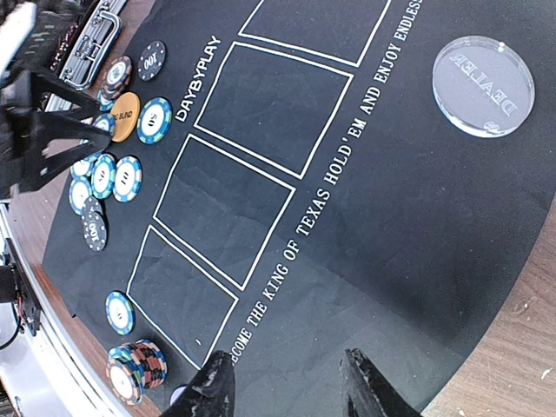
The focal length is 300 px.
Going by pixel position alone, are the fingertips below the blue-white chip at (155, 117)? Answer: Yes.
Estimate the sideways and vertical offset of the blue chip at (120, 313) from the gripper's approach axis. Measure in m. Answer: 0.144 meters to the left, 0.088 meters down.
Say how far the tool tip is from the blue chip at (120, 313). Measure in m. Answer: 0.198 meters.
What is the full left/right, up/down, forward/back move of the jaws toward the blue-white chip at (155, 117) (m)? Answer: 0.106 meters to the left, 0.067 meters up, 0.169 meters forward.
